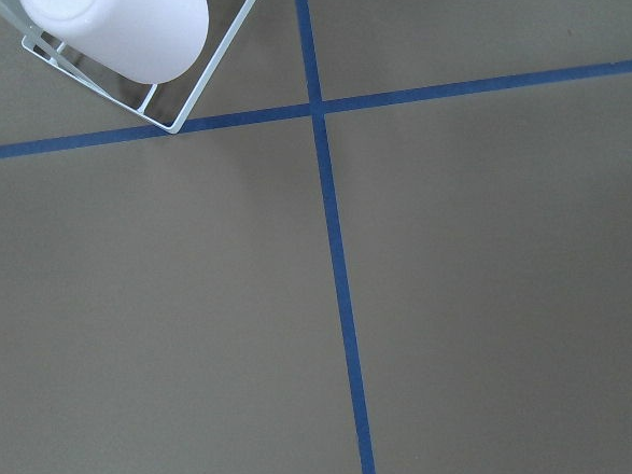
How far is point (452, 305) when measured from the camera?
0.385 meters

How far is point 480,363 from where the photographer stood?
38.4cm

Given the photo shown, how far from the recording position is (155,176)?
384mm

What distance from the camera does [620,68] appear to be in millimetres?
396

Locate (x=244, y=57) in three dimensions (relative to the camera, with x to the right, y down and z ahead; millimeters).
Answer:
(-55, -140, 390)

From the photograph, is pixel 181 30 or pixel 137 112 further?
pixel 137 112

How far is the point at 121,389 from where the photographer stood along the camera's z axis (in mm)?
377

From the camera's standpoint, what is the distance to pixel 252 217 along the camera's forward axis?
385mm

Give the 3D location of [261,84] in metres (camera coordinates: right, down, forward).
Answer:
(-0.043, -0.118, 0.389)

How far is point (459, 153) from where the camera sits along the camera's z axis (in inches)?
15.36

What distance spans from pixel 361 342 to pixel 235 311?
0.099 m

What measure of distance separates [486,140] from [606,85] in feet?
0.346

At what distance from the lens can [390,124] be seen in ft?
1.279

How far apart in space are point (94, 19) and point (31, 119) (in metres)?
0.195

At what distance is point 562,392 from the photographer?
1.261 ft

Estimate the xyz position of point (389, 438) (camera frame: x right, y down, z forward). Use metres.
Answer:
(0.055, 0.153, 0.380)

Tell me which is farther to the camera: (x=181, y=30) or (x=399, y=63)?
(x=399, y=63)

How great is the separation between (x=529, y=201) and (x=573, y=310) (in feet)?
0.295

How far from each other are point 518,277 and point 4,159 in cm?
40.6

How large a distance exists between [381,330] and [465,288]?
0.072m

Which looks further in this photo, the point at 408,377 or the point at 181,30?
the point at 408,377
